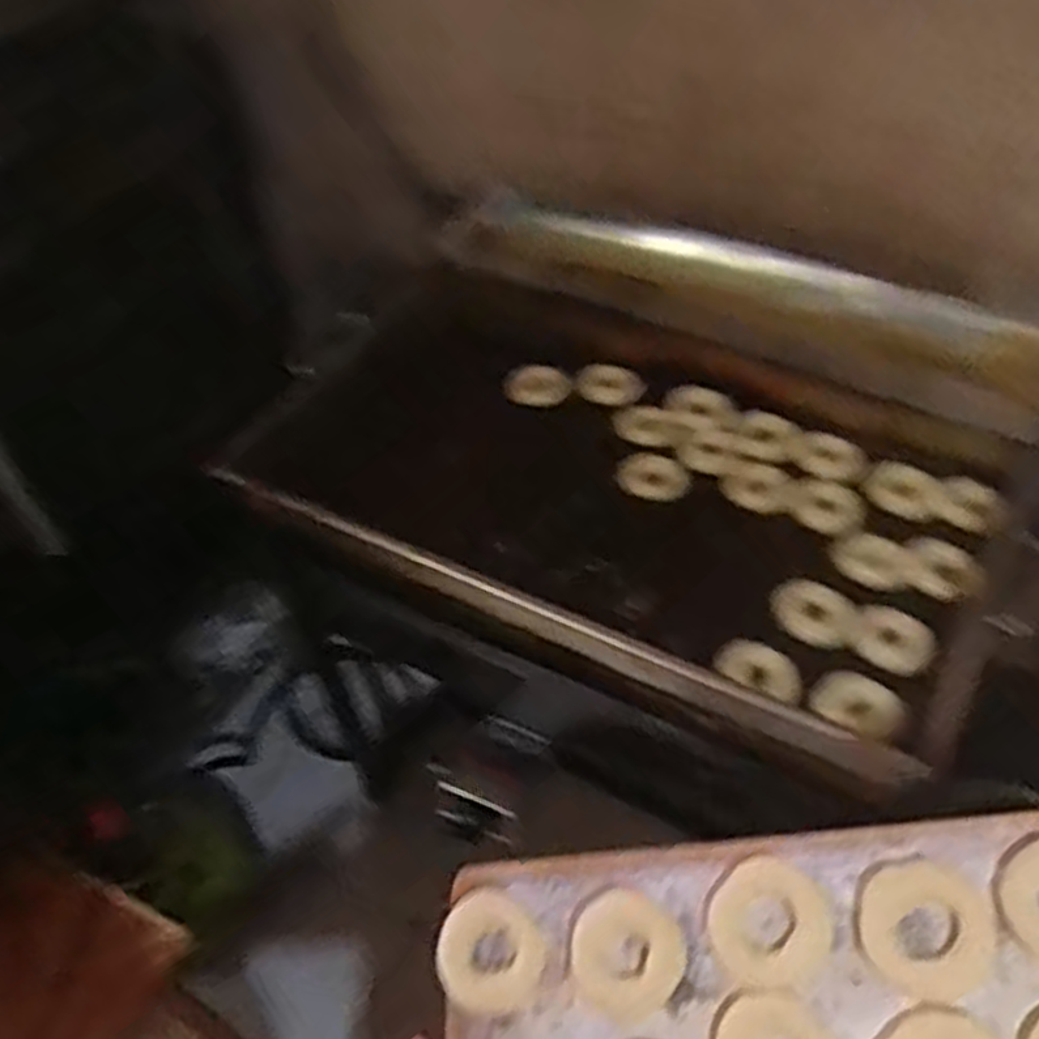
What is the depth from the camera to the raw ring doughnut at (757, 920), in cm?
55.3
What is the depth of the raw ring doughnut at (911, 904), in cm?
53.3
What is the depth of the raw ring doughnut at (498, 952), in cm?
58.8
